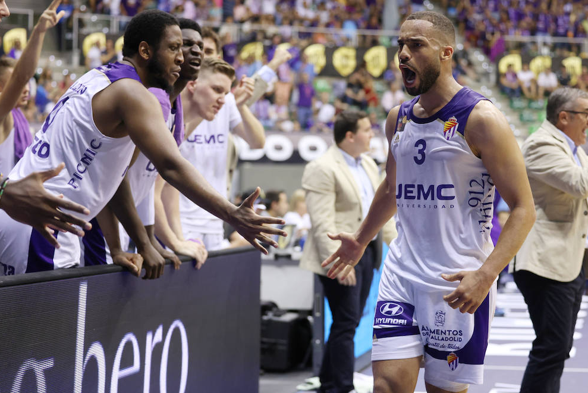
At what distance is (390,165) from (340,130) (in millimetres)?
2638

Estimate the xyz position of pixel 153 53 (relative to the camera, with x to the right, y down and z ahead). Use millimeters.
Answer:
(-562, -571, 3560)

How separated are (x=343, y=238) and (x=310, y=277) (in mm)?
4631

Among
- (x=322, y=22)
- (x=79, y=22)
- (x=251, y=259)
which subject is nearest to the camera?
(x=251, y=259)

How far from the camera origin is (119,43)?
61.2 feet

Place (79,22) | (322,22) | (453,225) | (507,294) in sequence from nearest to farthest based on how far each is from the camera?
(453,225), (507,294), (79,22), (322,22)

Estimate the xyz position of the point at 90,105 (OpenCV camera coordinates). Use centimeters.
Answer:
(-78, -35, 341)

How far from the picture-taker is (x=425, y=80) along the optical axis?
3193mm

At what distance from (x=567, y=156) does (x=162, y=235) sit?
2.15m

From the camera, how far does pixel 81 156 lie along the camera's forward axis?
3.43 m

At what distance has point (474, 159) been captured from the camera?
3.16 m

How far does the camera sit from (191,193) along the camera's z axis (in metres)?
3.08

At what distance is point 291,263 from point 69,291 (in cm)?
491

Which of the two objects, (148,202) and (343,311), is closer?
(148,202)

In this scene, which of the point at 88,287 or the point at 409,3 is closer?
the point at 88,287

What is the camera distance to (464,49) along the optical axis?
2281 centimetres

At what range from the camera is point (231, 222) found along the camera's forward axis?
9.60 feet

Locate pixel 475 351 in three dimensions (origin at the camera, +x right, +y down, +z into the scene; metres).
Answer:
(0.65, 0.56, 3.13)

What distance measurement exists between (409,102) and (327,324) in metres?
3.97

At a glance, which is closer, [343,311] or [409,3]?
[343,311]

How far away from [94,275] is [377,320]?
1.14 metres

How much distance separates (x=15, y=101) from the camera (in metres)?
4.34

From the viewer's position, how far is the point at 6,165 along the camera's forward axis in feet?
16.4
